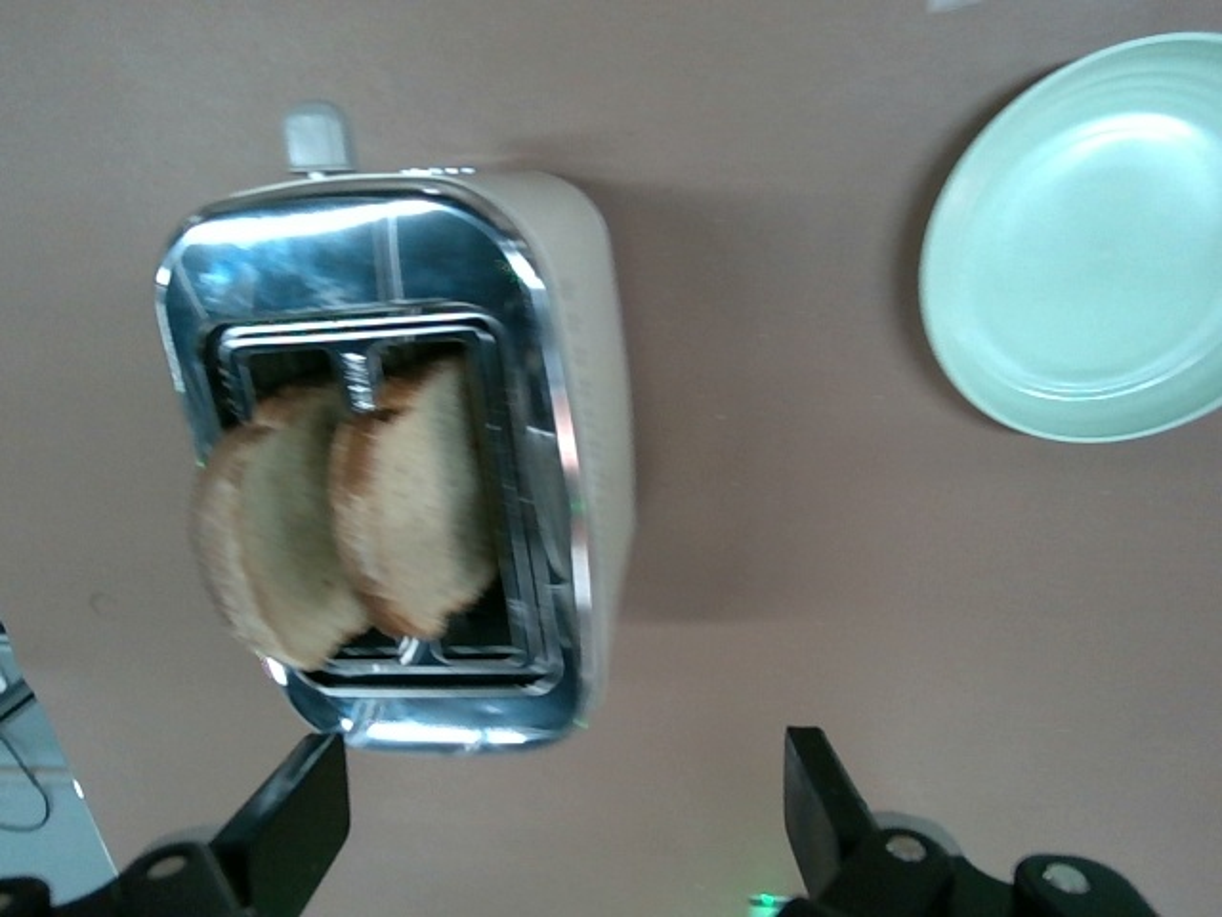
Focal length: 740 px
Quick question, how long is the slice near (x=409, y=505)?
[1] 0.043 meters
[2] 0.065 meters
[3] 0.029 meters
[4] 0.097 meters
4
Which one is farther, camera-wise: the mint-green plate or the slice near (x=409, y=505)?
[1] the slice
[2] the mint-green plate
2
